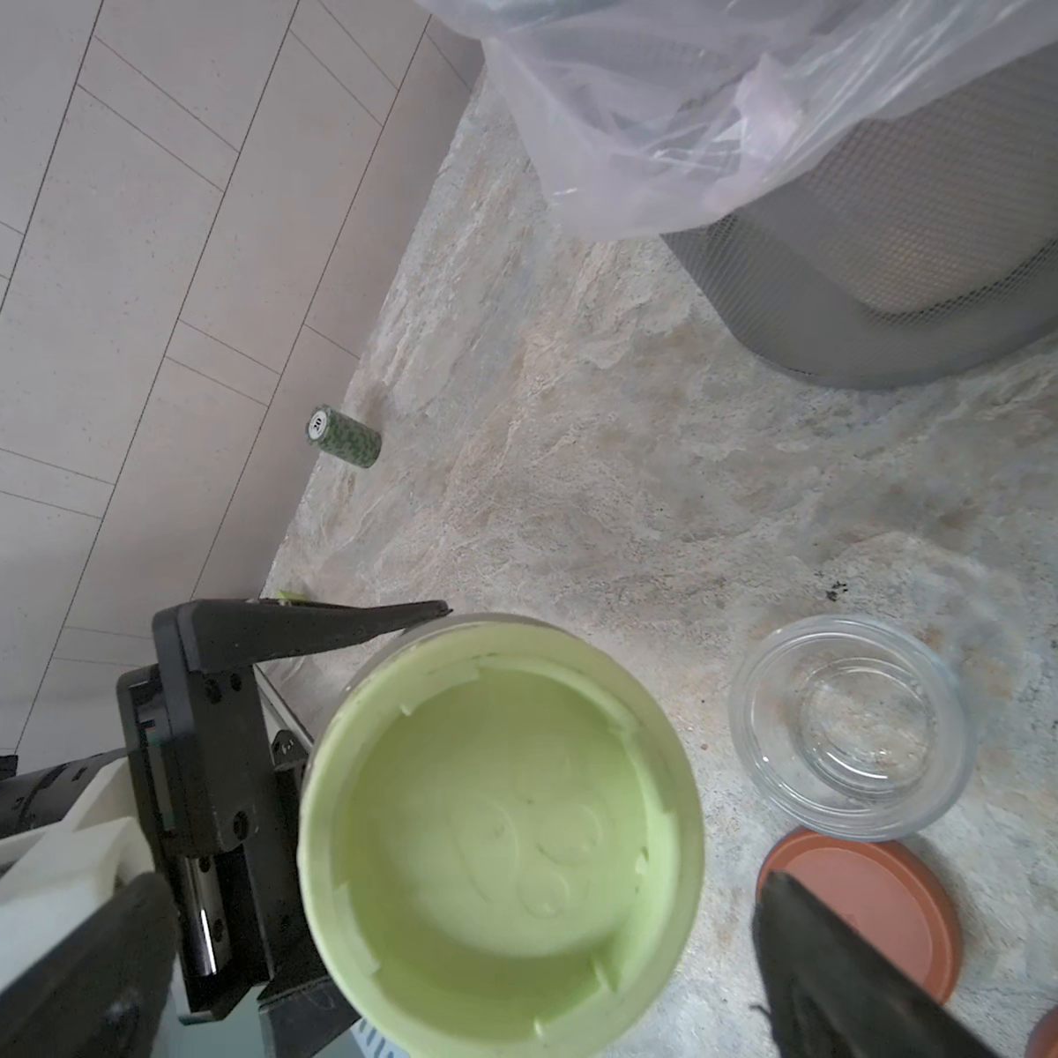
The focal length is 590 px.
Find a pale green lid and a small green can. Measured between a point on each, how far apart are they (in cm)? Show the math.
Pale green lid: at (500, 843), depth ≈ 12.8 cm
Small green can: at (335, 431), depth ≈ 58.0 cm
Difference across the image ≈ 21.5 cm
Depth difference = 58.0 − 12.8 = 45.2 cm
Straight-line distance = √(difference across the image² + depth difference²) = √(21.5² + 45.2²) = 50.1 cm
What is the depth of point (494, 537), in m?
0.497
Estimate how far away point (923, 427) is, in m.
0.319
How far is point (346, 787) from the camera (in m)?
0.120
